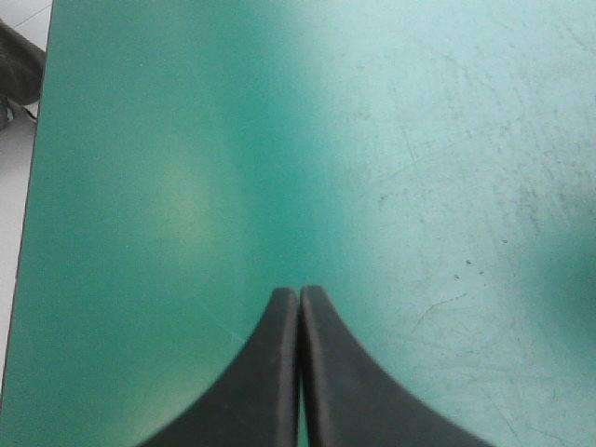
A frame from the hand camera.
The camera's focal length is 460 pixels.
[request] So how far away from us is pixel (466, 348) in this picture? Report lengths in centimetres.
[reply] 31.4 centimetres
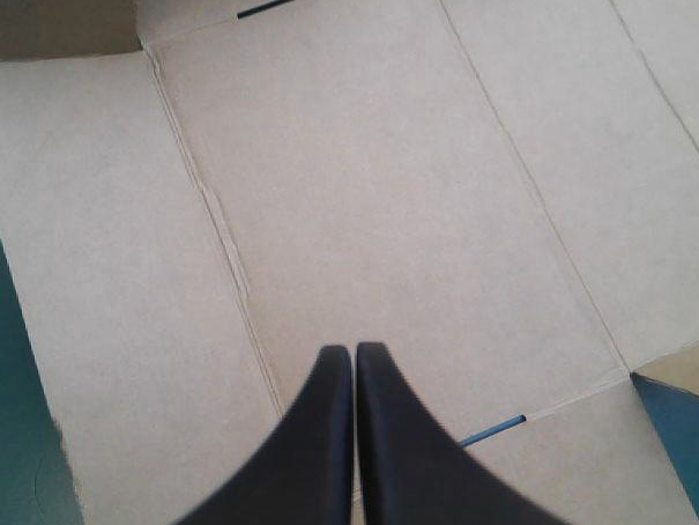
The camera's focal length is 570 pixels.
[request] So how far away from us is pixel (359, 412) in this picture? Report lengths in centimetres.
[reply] 9.6 centimetres
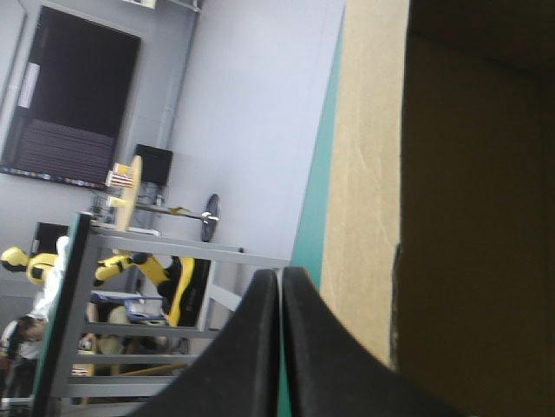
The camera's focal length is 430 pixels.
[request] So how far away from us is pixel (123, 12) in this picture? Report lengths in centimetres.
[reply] 601.4 centimetres
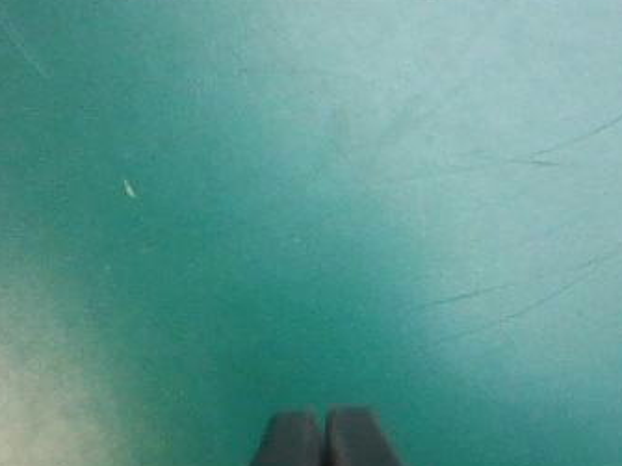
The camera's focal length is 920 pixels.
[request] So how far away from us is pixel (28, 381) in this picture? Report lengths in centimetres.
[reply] 19.5 centimetres
